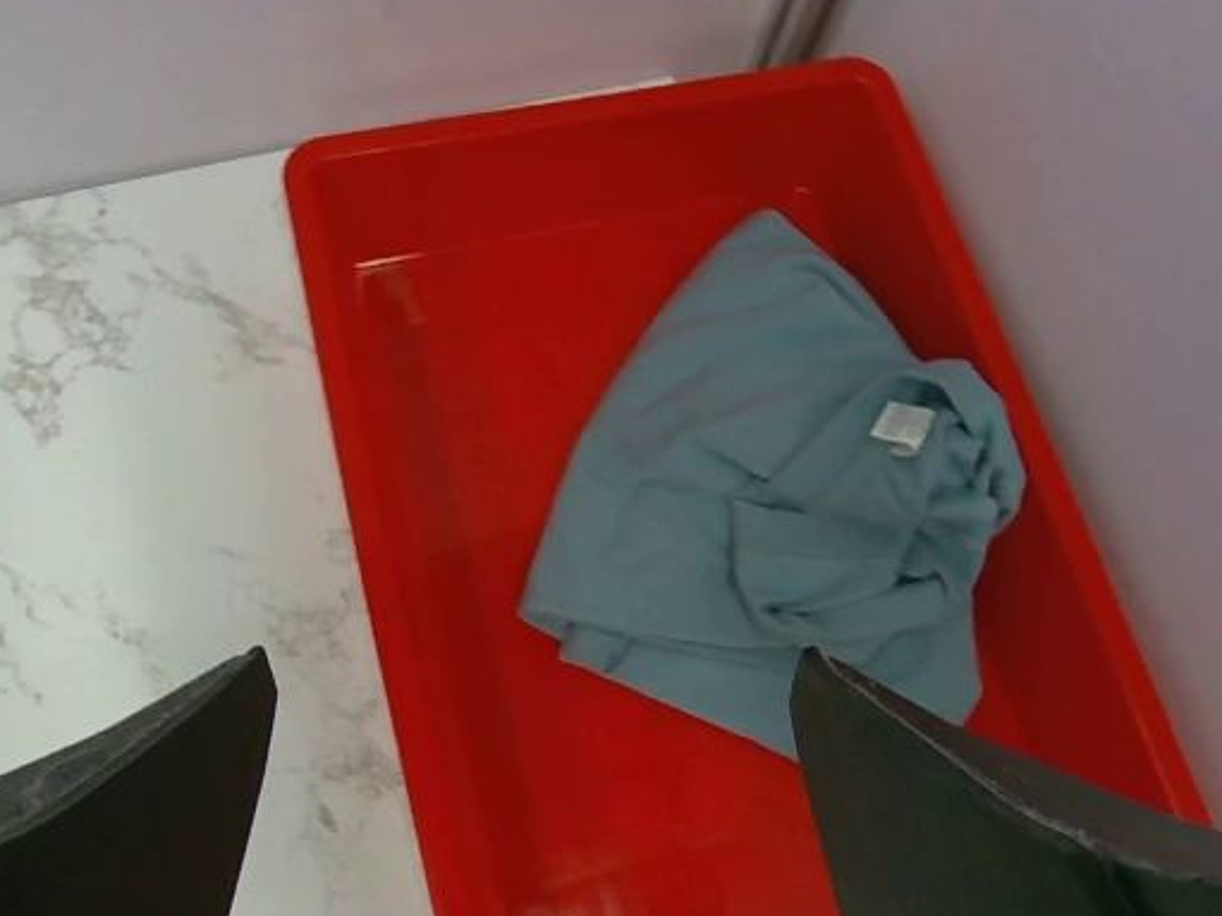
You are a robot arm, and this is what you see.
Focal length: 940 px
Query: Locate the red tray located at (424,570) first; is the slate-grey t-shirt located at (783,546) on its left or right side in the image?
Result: right
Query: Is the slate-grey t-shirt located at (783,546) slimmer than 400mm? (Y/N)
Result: Y
